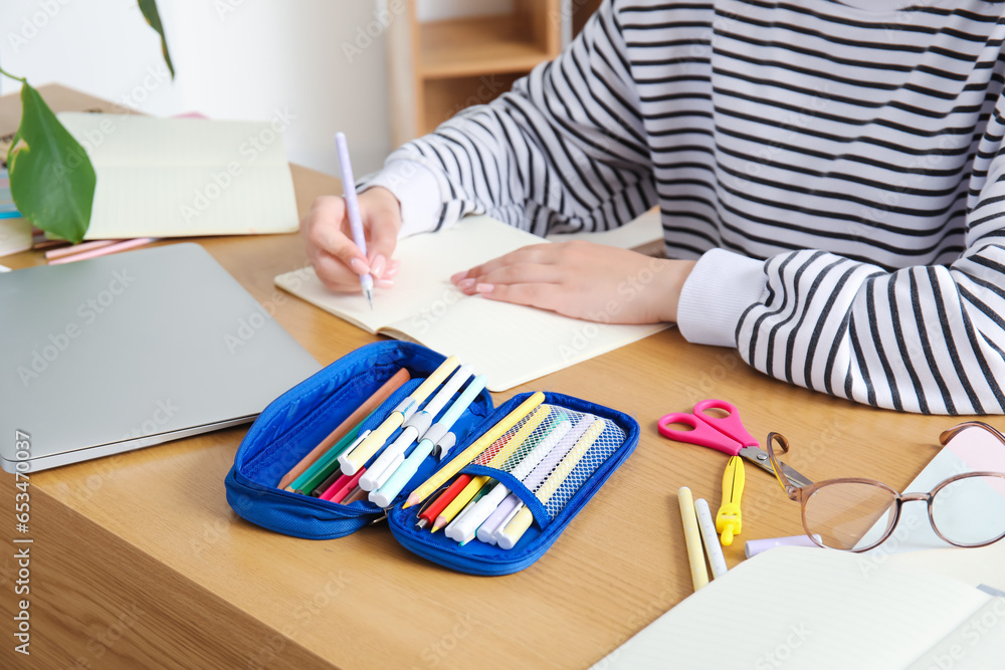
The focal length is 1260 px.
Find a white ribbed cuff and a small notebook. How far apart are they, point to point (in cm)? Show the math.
White ribbed cuff: pixel (719, 296), depth ≈ 82.0 cm
Small notebook: pixel (471, 316), depth ≈ 84.9 cm
Difference across the image ≈ 16.2 cm
Depth difference = 84.9 − 82.0 = 2.9 cm
Distance = √(difference across the image² + depth difference²) = √(16.2² + 2.9²) = 16.5 cm
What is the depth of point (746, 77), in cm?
101.4
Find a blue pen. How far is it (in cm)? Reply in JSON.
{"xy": [353, 211], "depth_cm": 89.2}
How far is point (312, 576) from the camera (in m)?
0.637
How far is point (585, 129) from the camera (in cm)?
112.1
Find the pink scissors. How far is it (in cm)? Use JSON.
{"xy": [723, 435], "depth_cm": 73.2}
